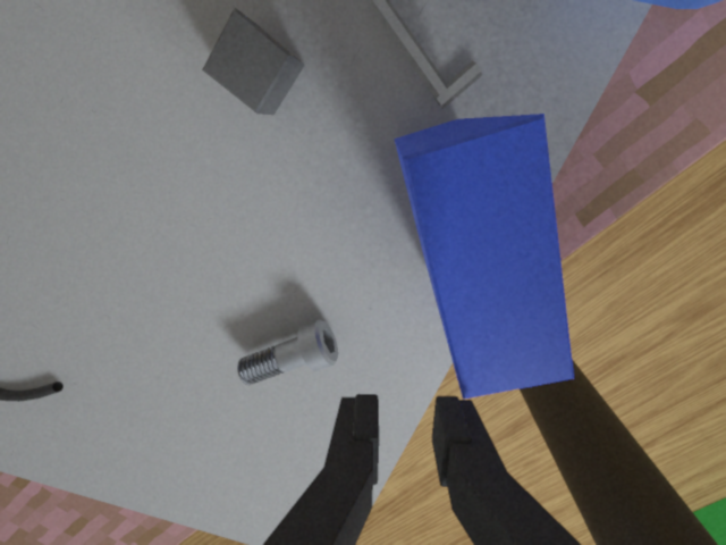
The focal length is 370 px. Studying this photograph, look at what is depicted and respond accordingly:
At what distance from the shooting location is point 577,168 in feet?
0.545

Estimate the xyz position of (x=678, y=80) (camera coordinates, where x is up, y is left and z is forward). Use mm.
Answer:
(79, -129, 151)

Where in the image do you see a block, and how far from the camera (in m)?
(252, 65), 0.135 m

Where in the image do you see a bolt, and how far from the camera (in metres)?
(292, 354), 0.188 metres

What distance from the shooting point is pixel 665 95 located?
15.3 centimetres

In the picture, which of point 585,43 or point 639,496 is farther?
point 639,496

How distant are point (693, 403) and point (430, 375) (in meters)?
1.159

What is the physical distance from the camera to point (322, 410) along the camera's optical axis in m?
0.225

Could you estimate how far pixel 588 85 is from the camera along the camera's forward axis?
15.2cm

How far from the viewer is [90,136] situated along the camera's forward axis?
0.172 metres

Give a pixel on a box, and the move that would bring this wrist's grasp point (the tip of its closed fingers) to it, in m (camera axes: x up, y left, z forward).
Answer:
(491, 249), offset (0.044, -0.017, -0.016)

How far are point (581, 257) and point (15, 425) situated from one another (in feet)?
3.114

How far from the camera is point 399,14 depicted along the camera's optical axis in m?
0.147

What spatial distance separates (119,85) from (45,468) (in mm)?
267

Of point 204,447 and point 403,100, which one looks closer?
point 403,100

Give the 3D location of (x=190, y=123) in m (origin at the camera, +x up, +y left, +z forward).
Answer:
(0.068, 0.078, 0.167)

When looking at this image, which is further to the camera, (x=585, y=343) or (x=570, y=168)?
(x=585, y=343)

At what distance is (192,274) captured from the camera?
7.70 inches

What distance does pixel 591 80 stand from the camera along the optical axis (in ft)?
0.496

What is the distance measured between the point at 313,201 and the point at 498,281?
113 millimetres
